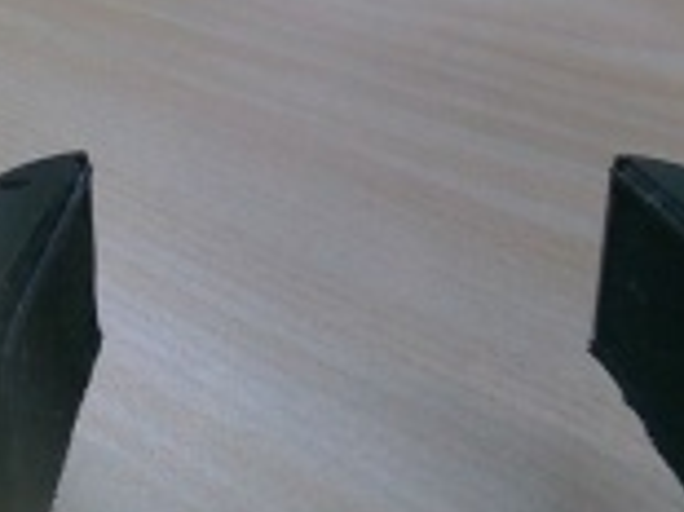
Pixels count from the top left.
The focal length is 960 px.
Which of these two is further from the camera: the spot at pixel 337,456, the spot at pixel 606,152? spot at pixel 606,152
Which is nearer to us in this shot, the spot at pixel 258,425 or the spot at pixel 139,139? spot at pixel 258,425
What distance is the spot at pixel 134,139 from the camera at, in inches? 7
i need the depth for the spot at pixel 443,130
Answer in inches. 7
Estimate the distance from the camera to the spot at pixel 421,19. Answer in inches. 7
Let me check the distance from the spot at pixel 443,130 to the spot at pixel 134,139. Answer in inches. 2
